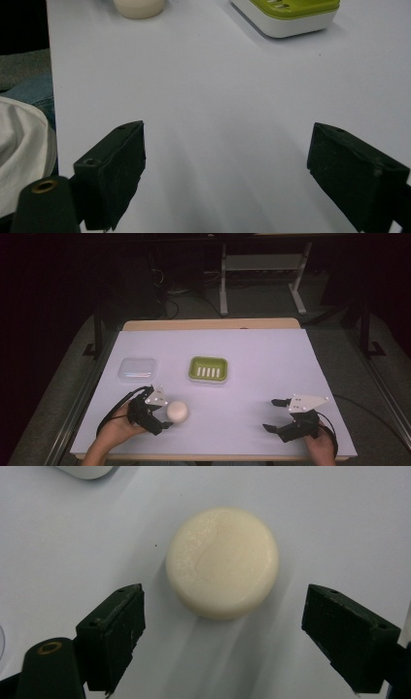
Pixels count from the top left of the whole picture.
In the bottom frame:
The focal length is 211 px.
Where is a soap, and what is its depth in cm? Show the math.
Pixel: (221, 561)
Opposite edges: (176, 590), (272, 534)
Span in the image = √((272 − 176)² + (590 − 534)²) = 111 px
Physical span ≈ 6.2 cm
Distance from the camera = focal length × physical span ÷ span in the image = 211 × 6.2 ÷ 111 = 11.8 cm
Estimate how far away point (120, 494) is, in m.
0.175
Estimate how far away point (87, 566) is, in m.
0.164
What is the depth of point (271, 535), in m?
0.117
